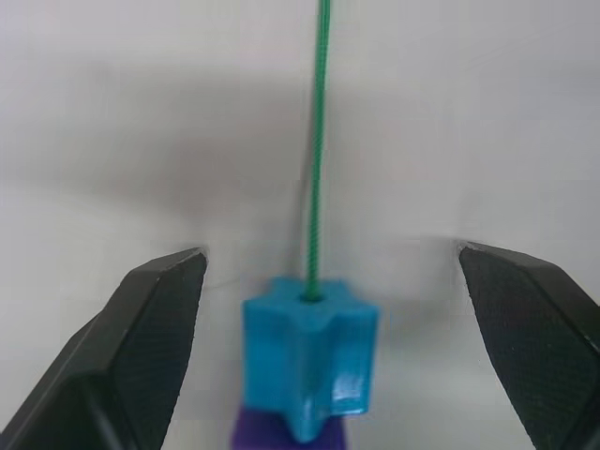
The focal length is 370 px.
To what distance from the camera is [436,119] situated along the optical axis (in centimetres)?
9.4

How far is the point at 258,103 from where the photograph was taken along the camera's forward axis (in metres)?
0.093

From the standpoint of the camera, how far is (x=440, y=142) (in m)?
0.095

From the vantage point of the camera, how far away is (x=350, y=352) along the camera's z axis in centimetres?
8.6

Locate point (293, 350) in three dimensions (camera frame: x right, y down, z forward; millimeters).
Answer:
(-1, 28, 83)

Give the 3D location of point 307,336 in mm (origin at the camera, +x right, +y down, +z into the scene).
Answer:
(2, 24, 80)

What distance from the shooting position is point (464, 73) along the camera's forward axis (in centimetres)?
9.1

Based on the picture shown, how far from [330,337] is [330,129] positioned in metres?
0.051

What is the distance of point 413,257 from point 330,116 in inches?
1.74

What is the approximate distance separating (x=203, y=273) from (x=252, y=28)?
0.063m

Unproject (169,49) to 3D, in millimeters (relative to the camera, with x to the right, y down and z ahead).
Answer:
(-32, -43, 91)

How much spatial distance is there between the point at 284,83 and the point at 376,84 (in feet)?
0.075

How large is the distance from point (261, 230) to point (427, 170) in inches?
1.86

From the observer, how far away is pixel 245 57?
91 millimetres

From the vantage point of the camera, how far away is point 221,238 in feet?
0.333

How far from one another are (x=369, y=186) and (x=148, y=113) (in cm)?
6.0

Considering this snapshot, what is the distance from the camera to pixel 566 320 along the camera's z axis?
62 mm

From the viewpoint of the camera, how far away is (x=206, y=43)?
0.090 meters
